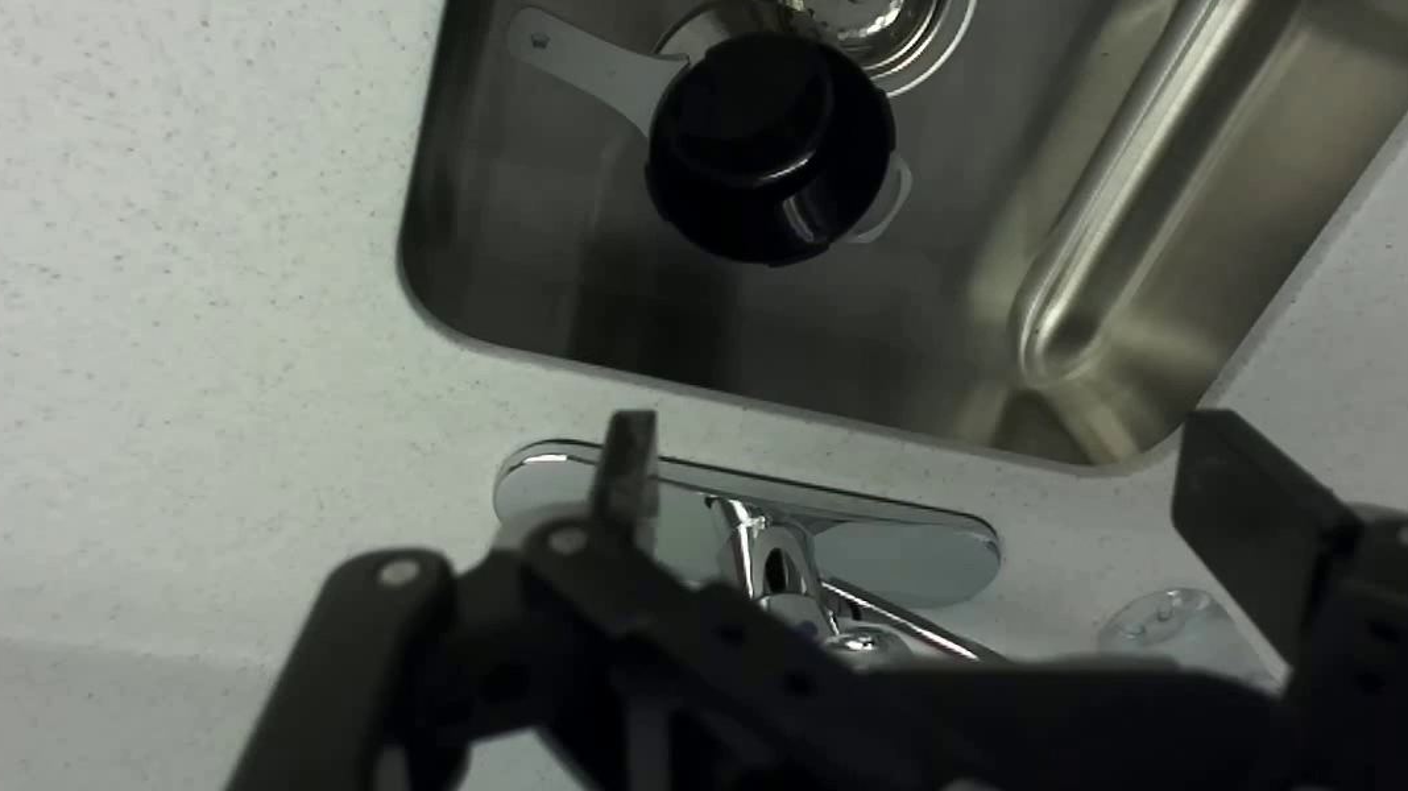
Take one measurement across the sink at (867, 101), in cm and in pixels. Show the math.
True span ≈ 38.6 cm
Endpoints: (442, 17), (1359, 200)
Span in the image = sqrt((1359 - 442)^2 + (200 - 17)^2) = 935 px
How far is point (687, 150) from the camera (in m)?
0.467
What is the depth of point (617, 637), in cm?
9.6
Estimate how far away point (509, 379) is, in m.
0.410
